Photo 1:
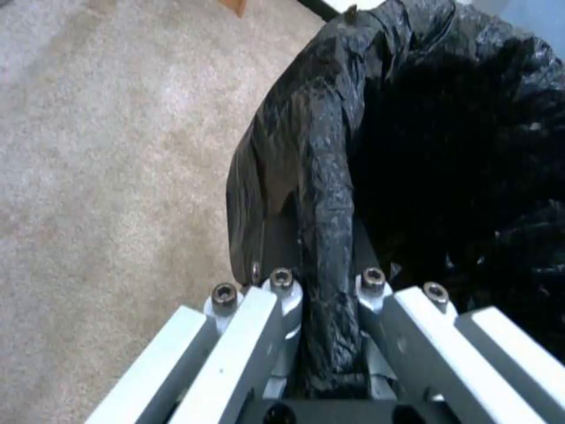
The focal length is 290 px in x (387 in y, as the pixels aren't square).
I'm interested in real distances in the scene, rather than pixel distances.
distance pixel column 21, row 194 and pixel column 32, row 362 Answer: About 17.1cm.
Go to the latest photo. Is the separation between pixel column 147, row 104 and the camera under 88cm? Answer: Yep.
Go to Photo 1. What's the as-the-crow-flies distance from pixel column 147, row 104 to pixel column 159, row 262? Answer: About 25.2cm.
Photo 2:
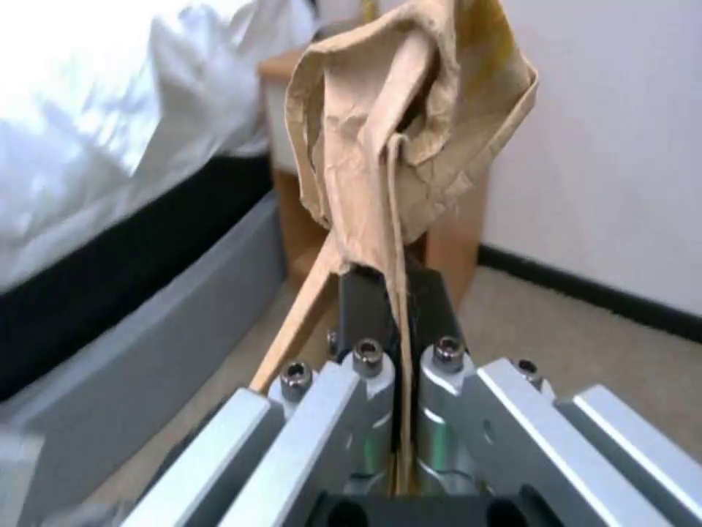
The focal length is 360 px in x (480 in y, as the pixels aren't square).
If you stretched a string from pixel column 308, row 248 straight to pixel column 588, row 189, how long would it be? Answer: About 65.2cm.
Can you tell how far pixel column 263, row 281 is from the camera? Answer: About 88.6cm.
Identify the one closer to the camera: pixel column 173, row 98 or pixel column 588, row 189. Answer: Pixel column 173, row 98.
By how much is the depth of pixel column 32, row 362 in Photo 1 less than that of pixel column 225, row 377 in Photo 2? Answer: 47.3cm.
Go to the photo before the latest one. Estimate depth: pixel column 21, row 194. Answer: About 37.3cm.
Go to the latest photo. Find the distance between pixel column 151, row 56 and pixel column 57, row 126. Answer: About 14.9cm.
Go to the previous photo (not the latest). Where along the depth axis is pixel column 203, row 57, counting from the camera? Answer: About 68.6cm.
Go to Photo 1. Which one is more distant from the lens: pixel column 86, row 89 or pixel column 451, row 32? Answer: Pixel column 86, row 89.
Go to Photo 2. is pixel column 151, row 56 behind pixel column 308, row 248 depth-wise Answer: Nope.
